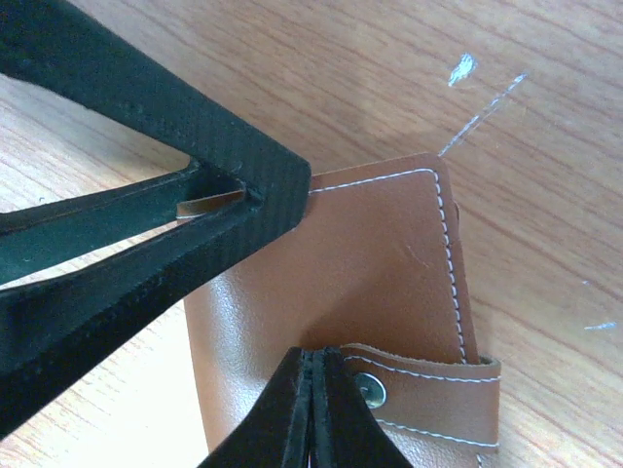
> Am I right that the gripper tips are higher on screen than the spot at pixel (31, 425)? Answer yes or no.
Yes.
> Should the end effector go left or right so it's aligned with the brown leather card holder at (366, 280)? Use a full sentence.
The brown leather card holder at (366, 280) lies to the gripper's right.
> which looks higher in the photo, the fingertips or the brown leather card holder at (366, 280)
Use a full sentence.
The brown leather card holder at (366, 280) is higher in the photo.
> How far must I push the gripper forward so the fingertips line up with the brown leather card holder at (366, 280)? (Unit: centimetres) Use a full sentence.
The approach-axis offset between the TCP and the brown leather card holder at (366, 280) is 0.7 centimetres.
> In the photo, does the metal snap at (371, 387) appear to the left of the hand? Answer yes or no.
No.
